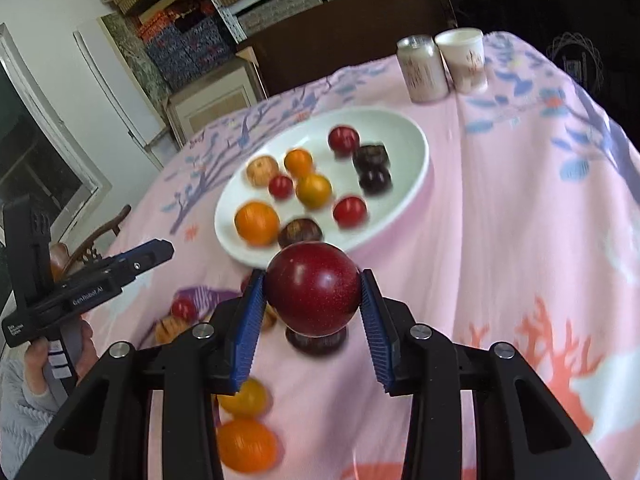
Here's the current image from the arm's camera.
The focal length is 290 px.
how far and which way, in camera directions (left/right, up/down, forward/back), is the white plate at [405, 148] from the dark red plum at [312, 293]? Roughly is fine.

103 mm to the right; 95 mm up; 201 mm forward

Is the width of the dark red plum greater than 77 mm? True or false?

false

